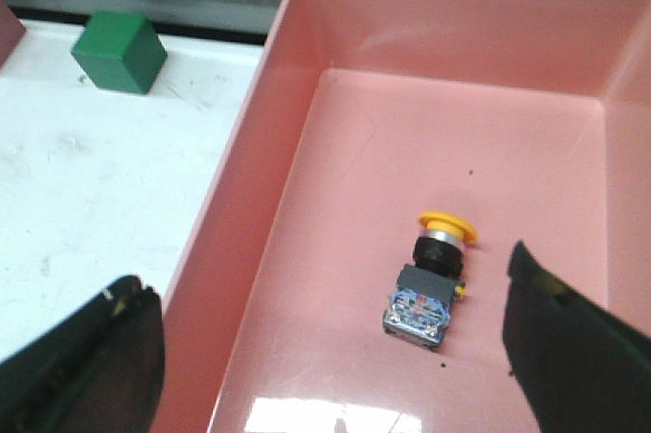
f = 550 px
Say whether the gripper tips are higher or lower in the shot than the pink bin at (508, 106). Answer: lower
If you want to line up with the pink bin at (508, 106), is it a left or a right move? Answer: right
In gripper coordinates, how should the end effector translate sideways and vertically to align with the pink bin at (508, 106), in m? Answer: right by 0.139 m, then down by 0.037 m
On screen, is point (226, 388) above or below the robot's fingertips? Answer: below
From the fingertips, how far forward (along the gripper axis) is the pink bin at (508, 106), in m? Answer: 0.310 m
